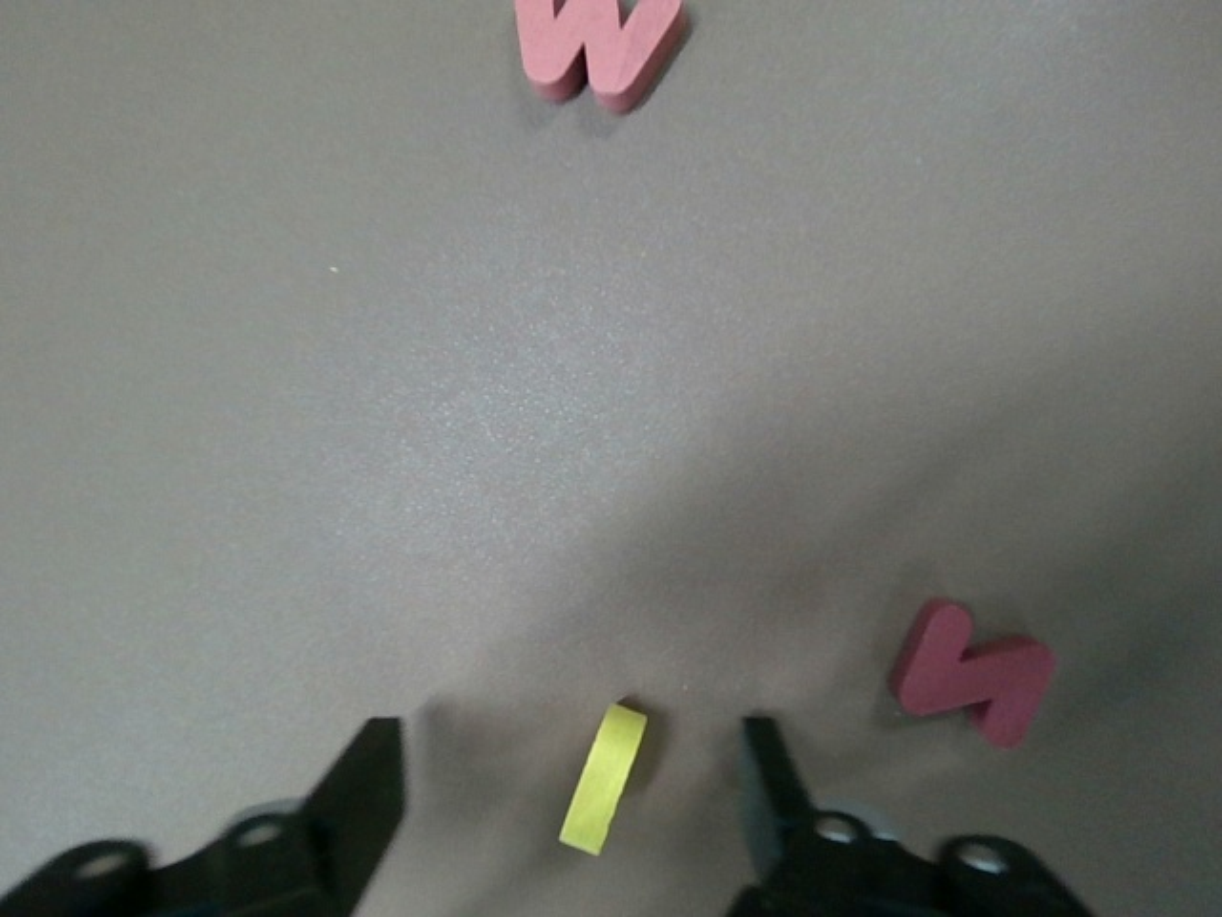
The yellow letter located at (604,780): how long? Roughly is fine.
1 in
